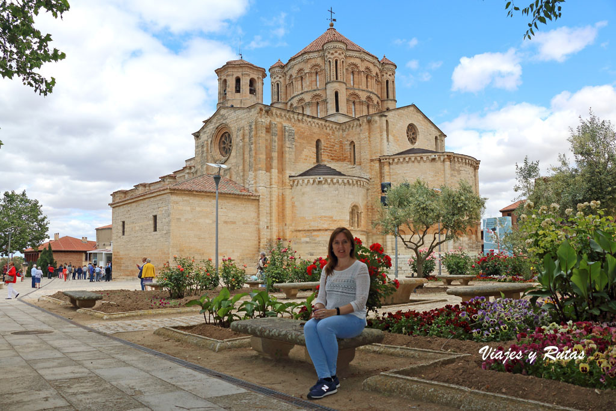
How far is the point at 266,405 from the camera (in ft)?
12.3

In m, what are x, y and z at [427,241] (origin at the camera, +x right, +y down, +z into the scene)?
(7.72, 2.33, 29.02)

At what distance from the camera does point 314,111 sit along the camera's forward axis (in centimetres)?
3784

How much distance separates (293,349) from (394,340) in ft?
4.71

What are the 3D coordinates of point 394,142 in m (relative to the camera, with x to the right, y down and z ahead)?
(6.46, -4.65, 33.38)

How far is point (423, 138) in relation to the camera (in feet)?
119

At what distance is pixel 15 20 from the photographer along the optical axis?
260 inches

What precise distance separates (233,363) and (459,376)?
9.01ft

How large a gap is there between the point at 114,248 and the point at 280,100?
66.0 feet

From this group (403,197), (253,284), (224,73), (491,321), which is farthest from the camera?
(224,73)

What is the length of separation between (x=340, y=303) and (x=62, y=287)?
25989 mm

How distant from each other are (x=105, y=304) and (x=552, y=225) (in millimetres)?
10616

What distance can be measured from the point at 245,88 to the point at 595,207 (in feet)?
110

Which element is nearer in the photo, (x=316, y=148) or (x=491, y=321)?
(x=491, y=321)

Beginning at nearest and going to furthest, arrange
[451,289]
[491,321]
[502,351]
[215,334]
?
[502,351] → [491,321] → [215,334] → [451,289]

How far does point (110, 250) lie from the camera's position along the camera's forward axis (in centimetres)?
5409

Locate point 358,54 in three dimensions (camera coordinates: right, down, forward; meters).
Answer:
(4.27, -12.83, 38.12)

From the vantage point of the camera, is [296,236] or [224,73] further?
[224,73]

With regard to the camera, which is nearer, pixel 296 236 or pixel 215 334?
pixel 215 334

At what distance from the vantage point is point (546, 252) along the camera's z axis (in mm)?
6031

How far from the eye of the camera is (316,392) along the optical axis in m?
4.01

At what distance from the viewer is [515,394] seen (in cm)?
353

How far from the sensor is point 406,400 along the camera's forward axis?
152 inches
